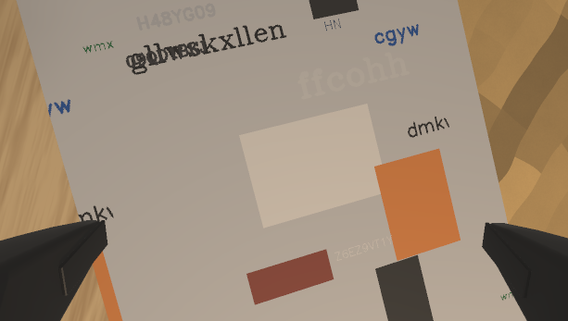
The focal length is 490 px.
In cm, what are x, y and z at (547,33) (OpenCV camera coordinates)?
(14.7, -7.1, 27.4)

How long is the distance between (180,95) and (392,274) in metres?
0.139

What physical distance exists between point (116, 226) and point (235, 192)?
57 mm

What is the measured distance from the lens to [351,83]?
250 millimetres

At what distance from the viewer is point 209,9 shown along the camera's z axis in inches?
9.30

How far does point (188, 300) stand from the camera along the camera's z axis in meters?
0.233

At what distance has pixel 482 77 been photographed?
10.45 inches

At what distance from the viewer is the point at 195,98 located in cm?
23.4

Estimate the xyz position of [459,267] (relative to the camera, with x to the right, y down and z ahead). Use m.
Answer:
(0.094, 0.058, 0.261)

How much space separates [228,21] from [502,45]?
149 mm

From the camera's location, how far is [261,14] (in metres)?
0.241

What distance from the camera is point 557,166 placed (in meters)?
0.274

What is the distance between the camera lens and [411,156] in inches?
10.08

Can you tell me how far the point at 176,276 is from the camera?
23.2cm

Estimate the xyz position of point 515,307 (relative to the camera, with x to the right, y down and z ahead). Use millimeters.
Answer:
(128, 81, 268)
